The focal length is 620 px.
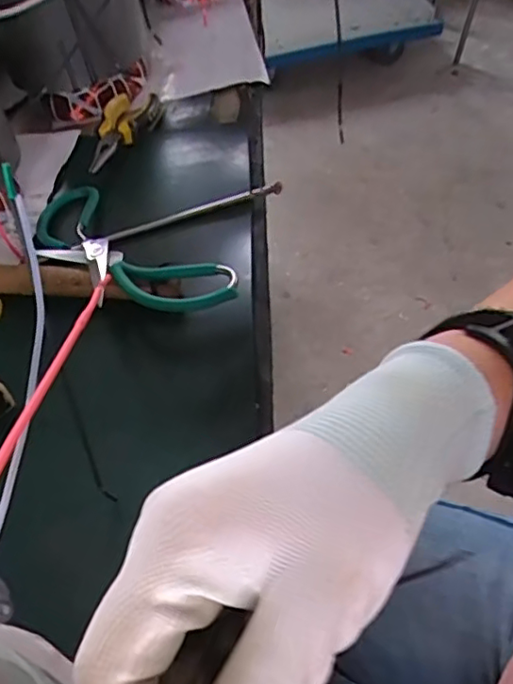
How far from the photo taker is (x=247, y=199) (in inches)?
22.32

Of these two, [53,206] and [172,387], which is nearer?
[172,387]

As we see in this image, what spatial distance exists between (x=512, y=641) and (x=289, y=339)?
3.732ft

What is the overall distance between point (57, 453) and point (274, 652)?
241 millimetres

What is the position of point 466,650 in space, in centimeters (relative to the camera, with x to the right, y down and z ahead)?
(16.1, 23.9, 47.2)

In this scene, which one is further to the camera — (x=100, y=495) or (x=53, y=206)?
(x=53, y=206)

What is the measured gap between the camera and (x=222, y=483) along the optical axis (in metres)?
0.180

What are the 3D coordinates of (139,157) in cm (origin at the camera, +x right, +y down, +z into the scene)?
(-12.6, -19.5, 66.4)

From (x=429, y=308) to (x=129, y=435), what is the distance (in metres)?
1.377

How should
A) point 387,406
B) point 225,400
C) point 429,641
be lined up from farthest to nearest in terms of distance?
point 429,641 → point 225,400 → point 387,406

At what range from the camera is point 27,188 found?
59.8 centimetres

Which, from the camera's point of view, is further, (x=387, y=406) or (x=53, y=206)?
(x=53, y=206)

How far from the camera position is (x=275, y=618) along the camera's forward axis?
0.517 feet

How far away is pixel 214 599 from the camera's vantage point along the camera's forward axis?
0.163 meters

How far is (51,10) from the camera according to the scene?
1.980 ft

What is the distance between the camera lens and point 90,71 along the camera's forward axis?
654mm

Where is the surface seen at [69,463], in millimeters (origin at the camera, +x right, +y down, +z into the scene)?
(-113, 74, 362)

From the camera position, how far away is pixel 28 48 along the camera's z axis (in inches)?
25.16

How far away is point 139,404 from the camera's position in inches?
17.11

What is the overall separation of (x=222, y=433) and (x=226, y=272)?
124mm

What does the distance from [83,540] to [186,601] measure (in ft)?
0.752

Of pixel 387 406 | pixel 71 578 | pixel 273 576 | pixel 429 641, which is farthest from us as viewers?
pixel 429 641
